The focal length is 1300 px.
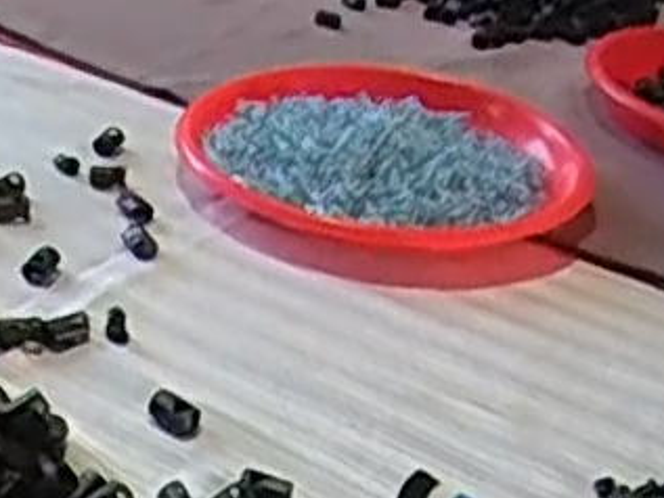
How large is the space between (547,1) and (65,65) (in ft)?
1.13

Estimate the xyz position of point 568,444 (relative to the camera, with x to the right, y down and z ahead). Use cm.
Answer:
(9.7, 8.0, 52.9)

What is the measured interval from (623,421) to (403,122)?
0.822 ft

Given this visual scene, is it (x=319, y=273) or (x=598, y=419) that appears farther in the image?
(x=319, y=273)

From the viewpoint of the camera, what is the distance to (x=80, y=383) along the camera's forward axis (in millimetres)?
528

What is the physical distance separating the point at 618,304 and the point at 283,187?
180 mm

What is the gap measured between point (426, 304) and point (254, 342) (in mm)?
90

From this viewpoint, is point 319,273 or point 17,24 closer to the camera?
point 319,273

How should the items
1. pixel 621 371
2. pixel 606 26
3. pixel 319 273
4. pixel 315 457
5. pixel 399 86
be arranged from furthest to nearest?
1. pixel 606 26
2. pixel 399 86
3. pixel 319 273
4. pixel 621 371
5. pixel 315 457

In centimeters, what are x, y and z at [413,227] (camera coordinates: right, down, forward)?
(4.1, -1.1, 65.0)

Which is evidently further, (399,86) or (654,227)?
(399,86)

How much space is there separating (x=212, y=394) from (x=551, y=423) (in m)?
0.14

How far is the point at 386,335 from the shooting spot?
1.919 feet

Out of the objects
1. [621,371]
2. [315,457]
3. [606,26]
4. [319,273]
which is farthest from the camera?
[606,26]

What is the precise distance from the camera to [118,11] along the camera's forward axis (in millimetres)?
928

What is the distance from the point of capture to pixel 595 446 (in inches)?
20.81

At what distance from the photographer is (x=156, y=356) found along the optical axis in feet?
1.81

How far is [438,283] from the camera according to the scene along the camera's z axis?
64.6 centimetres

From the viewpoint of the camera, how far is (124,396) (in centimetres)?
52.3

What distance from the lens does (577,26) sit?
3.050ft

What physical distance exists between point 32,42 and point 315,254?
302mm

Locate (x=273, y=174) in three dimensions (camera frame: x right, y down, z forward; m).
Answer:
(-0.031, -0.039, 0.681)

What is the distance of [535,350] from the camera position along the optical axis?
58.3 centimetres
